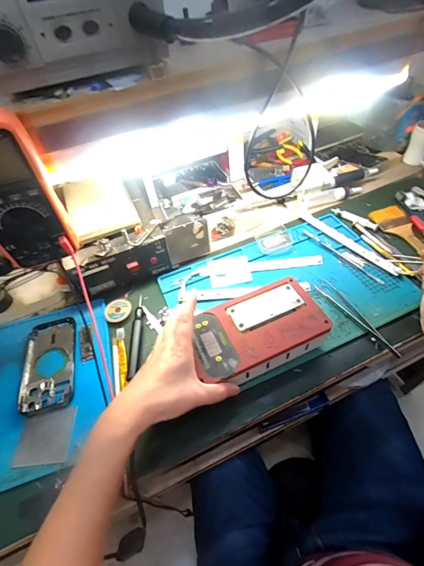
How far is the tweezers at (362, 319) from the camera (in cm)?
44.6
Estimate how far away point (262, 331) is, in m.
0.38
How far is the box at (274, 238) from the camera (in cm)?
56.6
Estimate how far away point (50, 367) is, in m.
0.44
